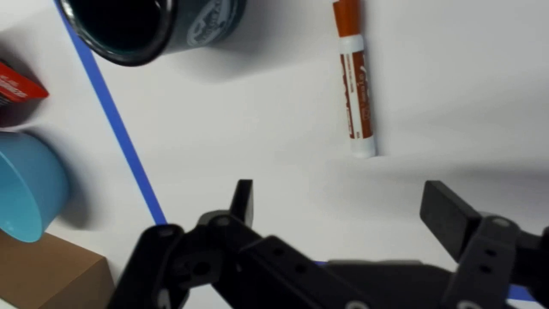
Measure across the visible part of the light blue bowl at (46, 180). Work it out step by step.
Real size: about 15.1 cm
Opposite edges: (34, 137), (34, 241)
Apparent size = 241 - 137 = 104 px
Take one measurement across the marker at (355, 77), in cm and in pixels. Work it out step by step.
Real size: about 1.7 cm
Opposite edges: (342, 79), (366, 77)
Apparent size = sqrt((366 - 342)^2 + (79 - 77)^2) = 24 px
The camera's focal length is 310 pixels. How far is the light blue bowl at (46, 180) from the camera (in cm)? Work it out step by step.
Depth = focal length * real size / apparent size = 310 * 15.1 / 104 = 45.0 cm
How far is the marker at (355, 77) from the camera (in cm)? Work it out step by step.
Depth = focal length * real size / apparent size = 310 * 1.7 / 24 = 22.0 cm
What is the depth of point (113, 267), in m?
0.541
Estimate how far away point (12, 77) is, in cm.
38.8
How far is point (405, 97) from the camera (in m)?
0.240
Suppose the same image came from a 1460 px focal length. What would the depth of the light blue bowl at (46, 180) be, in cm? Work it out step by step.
Depth = focal length * real size / apparent size = 1460 * 15.1 / 104 = 212.0 cm
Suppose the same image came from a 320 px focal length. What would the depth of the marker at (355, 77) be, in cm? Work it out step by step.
Depth = focal length * real size / apparent size = 320 * 1.7 / 24 = 22.7 cm
